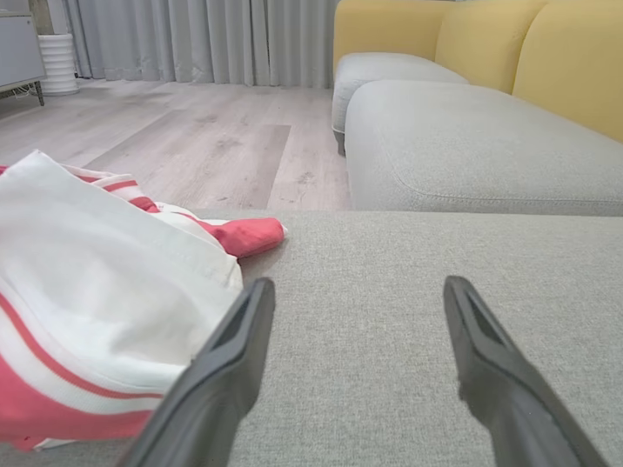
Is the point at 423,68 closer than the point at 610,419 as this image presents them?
No

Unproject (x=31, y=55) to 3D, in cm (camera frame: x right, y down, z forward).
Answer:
(-156.3, -100.1, 256.9)

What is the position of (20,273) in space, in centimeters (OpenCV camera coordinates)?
(-12.4, 1.7, 19.2)

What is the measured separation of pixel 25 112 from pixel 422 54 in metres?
2.355

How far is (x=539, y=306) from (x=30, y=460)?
302mm

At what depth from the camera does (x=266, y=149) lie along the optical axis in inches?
77.97

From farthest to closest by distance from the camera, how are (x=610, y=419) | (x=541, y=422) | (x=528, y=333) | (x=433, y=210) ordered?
1. (x=433, y=210)
2. (x=528, y=333)
3. (x=610, y=419)
4. (x=541, y=422)

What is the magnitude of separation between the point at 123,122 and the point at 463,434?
2528 mm

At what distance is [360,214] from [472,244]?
0.129m

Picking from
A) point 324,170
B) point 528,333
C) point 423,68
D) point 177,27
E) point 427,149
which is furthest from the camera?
point 177,27

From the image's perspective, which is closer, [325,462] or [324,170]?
[325,462]

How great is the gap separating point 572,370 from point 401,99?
1018 millimetres

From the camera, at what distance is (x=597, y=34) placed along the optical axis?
3.461 feet

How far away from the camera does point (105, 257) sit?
0.212 meters

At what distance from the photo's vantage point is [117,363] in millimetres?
176

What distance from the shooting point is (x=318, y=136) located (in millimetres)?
2243

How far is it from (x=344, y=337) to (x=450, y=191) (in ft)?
1.379

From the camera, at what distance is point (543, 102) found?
4.346 feet

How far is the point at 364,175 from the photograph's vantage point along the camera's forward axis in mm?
910

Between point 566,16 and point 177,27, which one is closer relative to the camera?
point 566,16

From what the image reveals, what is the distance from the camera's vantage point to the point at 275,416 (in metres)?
0.210

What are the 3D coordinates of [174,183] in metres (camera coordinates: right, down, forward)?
(-0.483, -0.179, 1.589)

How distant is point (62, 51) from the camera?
9.572ft
